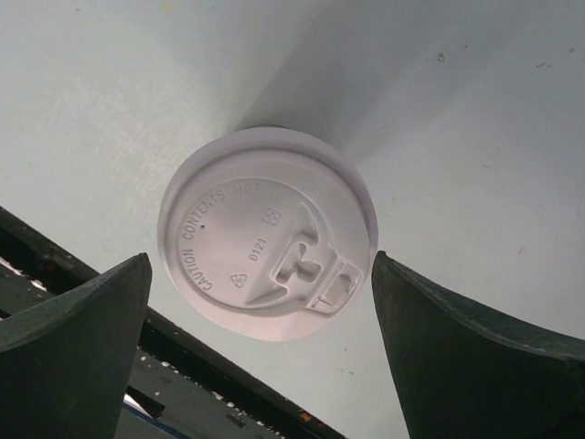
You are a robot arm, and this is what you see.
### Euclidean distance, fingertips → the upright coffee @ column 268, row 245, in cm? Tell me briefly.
The distance separating the upright coffee @ column 268, row 245 from the fingertips is 0.8 cm.

